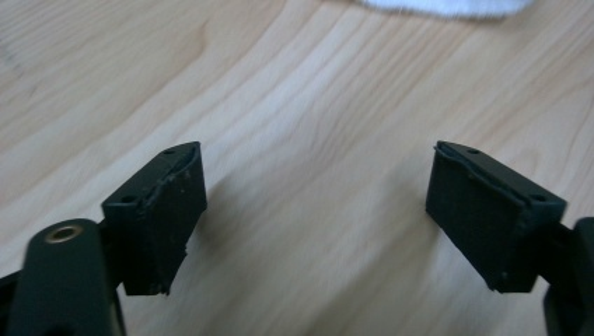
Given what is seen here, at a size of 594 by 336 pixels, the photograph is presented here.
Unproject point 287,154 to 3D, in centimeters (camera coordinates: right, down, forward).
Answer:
(-0.3, -0.5, 11.1)

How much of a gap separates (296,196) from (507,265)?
0.202 ft

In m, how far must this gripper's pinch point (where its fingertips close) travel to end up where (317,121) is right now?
0.020

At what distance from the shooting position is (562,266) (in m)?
0.061

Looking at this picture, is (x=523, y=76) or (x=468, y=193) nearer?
(x=468, y=193)

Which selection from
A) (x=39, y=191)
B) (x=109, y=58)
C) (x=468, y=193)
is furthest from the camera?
(x=109, y=58)

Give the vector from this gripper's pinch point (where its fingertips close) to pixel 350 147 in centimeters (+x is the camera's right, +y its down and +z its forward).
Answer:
(1.0, -0.9, 0.0)

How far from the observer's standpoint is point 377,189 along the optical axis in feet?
0.348

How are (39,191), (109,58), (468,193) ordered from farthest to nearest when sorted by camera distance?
(109,58) > (39,191) > (468,193)

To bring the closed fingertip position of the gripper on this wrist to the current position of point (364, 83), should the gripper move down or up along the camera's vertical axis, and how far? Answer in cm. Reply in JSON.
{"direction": "up", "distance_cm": 3.6}

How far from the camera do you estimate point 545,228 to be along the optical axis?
0.063 m

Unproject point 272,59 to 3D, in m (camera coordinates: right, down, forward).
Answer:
(-0.010, -0.045, 0.126)

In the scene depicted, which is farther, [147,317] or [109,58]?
[109,58]

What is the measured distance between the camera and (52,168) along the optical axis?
4.26 inches

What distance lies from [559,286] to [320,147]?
74mm

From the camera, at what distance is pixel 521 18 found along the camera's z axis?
13.5 centimetres

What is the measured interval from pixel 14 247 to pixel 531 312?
0.165 meters

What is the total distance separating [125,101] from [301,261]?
0.299 feet

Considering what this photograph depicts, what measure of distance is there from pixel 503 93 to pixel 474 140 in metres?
0.027

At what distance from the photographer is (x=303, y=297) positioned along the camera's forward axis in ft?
0.307

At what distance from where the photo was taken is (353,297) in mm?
94

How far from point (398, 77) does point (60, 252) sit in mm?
120

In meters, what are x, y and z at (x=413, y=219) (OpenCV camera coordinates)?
(0.039, 0.017, 0.102)

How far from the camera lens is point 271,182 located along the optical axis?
4.20 inches

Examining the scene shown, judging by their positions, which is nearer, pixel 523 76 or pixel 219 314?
pixel 219 314

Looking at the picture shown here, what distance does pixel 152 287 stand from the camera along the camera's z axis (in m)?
0.068

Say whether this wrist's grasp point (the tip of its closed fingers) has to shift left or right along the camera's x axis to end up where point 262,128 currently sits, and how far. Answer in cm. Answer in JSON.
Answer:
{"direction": "left", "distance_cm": 2.3}
